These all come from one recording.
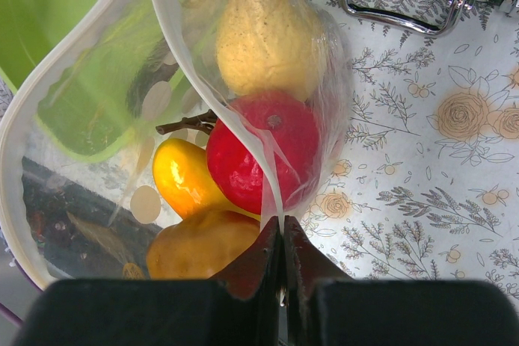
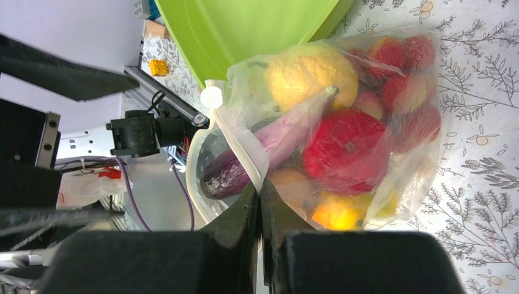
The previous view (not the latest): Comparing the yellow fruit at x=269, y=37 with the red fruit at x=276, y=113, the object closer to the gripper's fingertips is the red fruit.
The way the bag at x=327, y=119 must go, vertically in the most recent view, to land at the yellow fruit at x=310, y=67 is up.
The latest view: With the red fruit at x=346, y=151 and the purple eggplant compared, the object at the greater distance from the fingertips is the red fruit.
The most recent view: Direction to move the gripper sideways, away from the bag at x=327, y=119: left.
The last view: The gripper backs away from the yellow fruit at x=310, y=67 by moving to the left.
